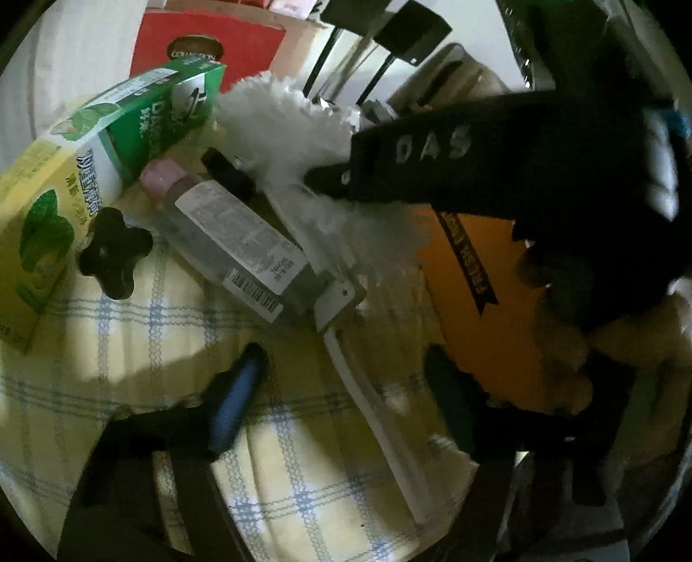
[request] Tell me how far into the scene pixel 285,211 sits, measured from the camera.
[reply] approx. 0.115 metres
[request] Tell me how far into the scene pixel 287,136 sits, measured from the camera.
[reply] approx. 0.119 metres
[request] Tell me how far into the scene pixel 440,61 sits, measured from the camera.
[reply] approx. 0.757 metres
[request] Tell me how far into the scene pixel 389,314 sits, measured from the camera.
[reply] approx. 0.177 metres
